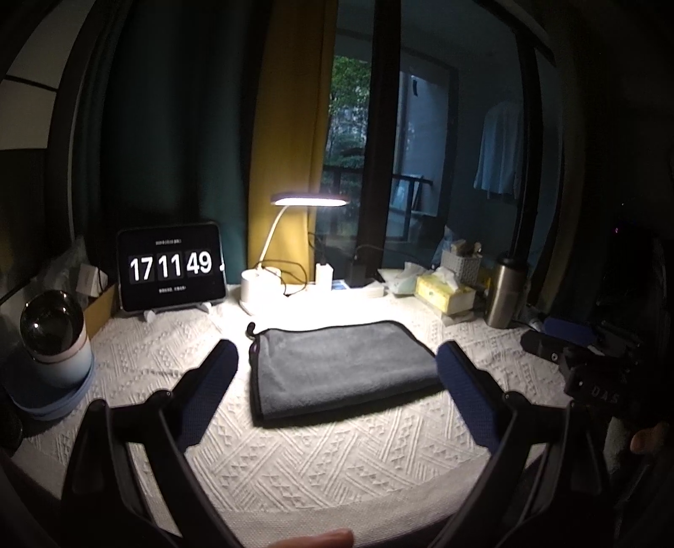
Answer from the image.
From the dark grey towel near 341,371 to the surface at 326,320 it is 172 mm.
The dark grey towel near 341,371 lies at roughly 370 mm from the camera.
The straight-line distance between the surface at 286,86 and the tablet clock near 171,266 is 456 mm.
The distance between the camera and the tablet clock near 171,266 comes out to 478 mm.
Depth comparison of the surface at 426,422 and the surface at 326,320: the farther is the surface at 326,320.
